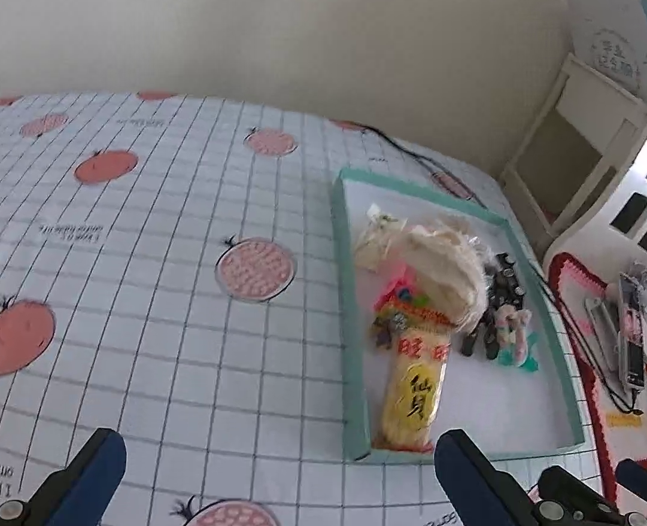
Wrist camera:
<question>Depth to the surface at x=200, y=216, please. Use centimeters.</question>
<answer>~32.2 cm</answer>
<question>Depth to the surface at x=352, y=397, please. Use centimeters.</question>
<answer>~23.0 cm</answer>
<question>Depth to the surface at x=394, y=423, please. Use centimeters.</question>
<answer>~20.8 cm</answer>
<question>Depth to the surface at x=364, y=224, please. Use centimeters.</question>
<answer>~37.1 cm</answer>
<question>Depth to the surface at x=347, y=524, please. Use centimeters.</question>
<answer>~18.2 cm</answer>
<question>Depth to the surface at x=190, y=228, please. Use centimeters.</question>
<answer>~30.9 cm</answer>
